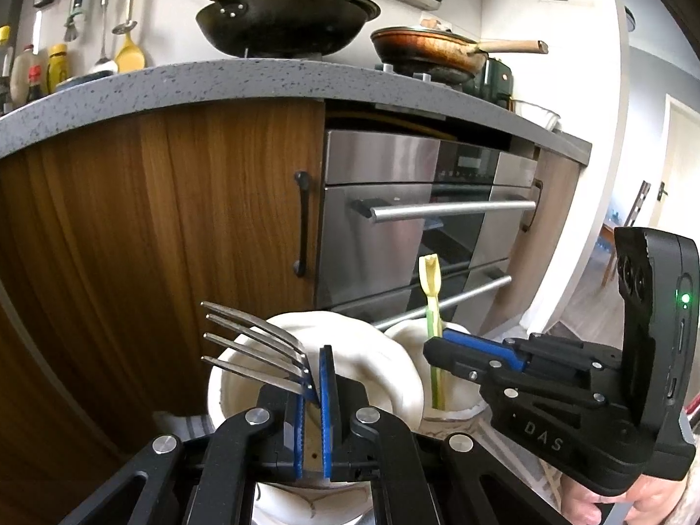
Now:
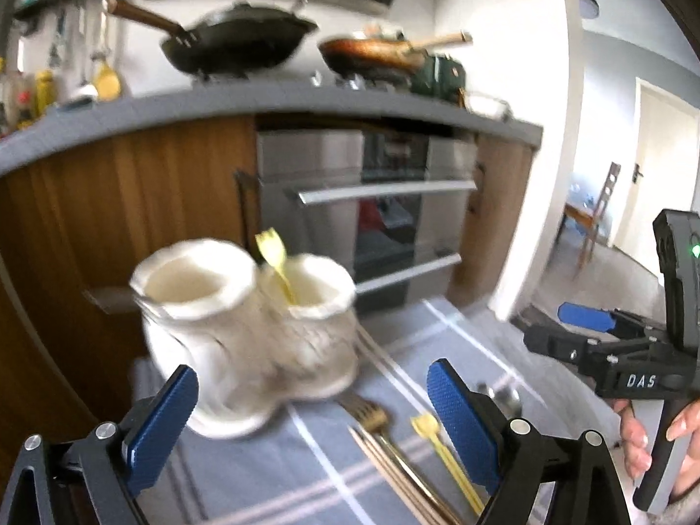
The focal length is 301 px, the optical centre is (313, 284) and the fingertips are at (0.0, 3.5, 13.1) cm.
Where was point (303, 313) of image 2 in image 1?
[451, 416]
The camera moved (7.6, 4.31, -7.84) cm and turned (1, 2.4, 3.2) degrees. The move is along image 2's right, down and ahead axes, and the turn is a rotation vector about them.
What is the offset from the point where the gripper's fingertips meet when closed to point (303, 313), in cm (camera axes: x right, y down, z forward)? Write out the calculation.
Same point in image 1: (451, 416)
Lens distortion: too large to triangulate
Estimated depth ≈ 21.4 cm
Right of the camera = (x − centre x) × depth / focal length = (303 − 313) × 21.4 / 301 = -0.7 cm
Down from the camera = (y − centre y) × depth / focal length = (313 − 284) × 21.4 / 301 = 2.1 cm
Offset = (right, down, depth) − fingertips = (-0.7, 2.1, 21.4) − (0.0, 3.5, 13.1) = (-0.7, -1.4, 8.3) cm
Between the fingers? no
